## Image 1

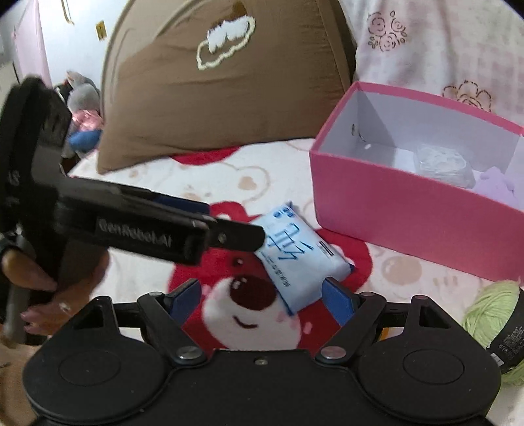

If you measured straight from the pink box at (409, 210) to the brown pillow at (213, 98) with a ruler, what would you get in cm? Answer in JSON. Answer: {"result_cm": 37.2}
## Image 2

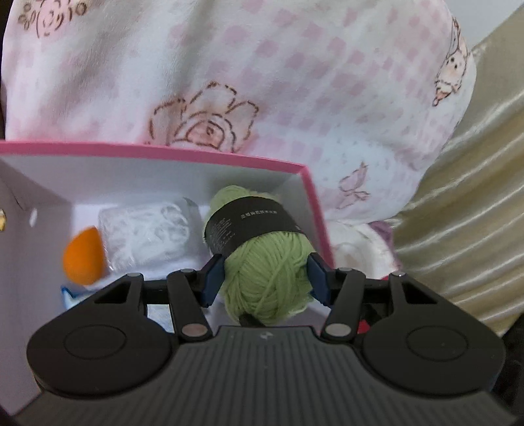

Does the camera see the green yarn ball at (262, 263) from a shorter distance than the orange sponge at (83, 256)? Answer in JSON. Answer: {"result": true}
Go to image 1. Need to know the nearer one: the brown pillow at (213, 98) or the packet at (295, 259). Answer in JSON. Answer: {"result": "packet"}
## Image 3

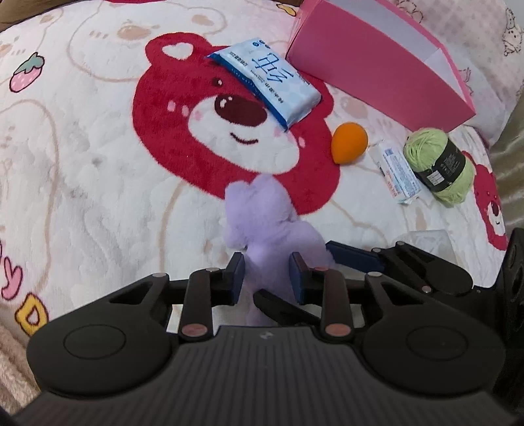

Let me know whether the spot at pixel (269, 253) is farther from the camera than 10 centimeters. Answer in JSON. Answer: {"result": true}
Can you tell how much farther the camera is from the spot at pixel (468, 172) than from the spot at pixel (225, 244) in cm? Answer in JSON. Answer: {"result_cm": 6.5}
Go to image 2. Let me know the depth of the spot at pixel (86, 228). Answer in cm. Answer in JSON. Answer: {"result_cm": 17.3}
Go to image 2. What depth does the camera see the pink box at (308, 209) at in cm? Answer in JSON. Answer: {"result_cm": 22.5}
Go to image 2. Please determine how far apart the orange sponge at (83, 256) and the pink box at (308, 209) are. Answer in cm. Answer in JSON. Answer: {"result_cm": 20.3}
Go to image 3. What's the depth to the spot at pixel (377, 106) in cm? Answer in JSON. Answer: {"result_cm": 31.2}
